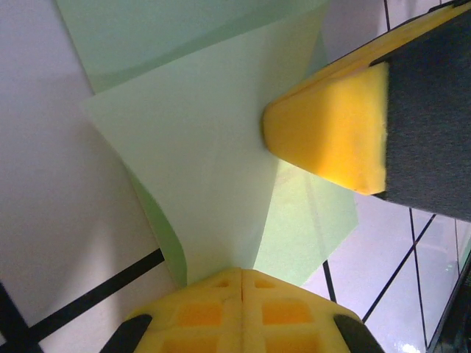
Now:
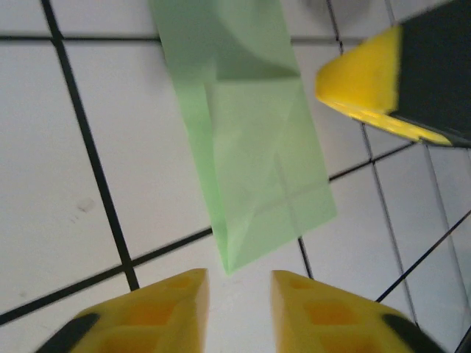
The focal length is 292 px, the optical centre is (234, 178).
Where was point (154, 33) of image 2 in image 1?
out of view
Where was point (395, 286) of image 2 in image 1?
[407, 257]
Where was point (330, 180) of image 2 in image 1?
hidden
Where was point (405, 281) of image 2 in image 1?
[415, 249]
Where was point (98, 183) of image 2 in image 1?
out of view
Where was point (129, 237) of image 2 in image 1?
[21, 285]
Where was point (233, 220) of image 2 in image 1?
[226, 212]
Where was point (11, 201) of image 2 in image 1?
out of view
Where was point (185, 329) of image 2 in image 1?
on the gripper
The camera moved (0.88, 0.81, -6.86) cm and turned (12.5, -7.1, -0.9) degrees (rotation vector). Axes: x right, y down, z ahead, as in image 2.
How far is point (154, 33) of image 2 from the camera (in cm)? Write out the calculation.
Same point in image 1: out of view, so can't triangulate
Depth by eye ≈ 14.4 cm
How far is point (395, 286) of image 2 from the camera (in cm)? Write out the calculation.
Same point in image 1: (407, 257)
Lens distortion: small
Corrected for the turn = (407, 257) rotated by (-12.5, 7.1, 0.9) degrees = (479, 346)
Parallax in x = 479 - 395 = 84 px
Pixels from centre = 479 - 234 = 245 px
Depth = (focal length · move right - pixels from centre · move ahead) / parallax = (292 · 0.88 - 245 · (-6.86)) / 84 = (256.96 - (-1680.7)) / 84 = 1937.66 / 84 = 23.1 cm
